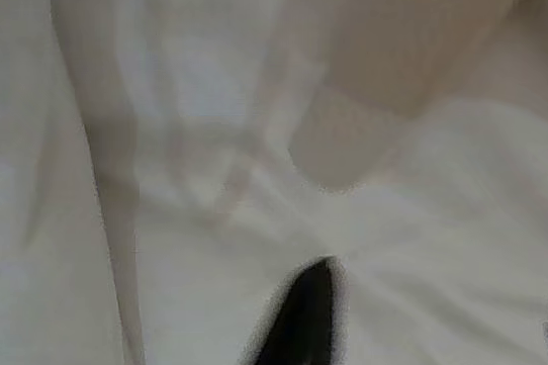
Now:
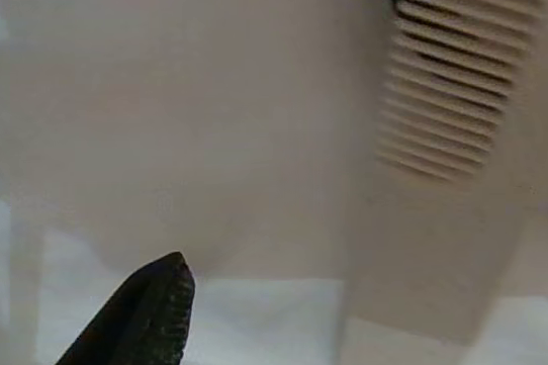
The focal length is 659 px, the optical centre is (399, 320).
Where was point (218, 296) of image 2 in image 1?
[278, 62]
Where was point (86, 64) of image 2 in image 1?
out of view
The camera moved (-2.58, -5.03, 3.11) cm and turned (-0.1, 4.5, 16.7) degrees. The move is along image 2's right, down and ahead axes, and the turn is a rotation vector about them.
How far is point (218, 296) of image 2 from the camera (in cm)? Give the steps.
Same point in image 1: (278, 62)
Lens distortion: small
Without the rotation = (278, 62) rotated by (0.1, -4.5, -16.7) degrees = (153, 109)
Shift in y = 109 - 296 = -187 px
Pixels from centre = 109 - 320 = -211 px
Depth = (focal length * move down - pixels from centre * move ahead) / shift = (659 * (-5.03) - (-211) * 3.11) / (-187) = (-3314.77 - (-656.21)) / (-187) = -2658.56 / (-187) = 14.2 cm
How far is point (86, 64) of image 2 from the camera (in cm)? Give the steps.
Same point in image 1: out of view, so can't triangulate
Depth by eye: about 11.5 cm
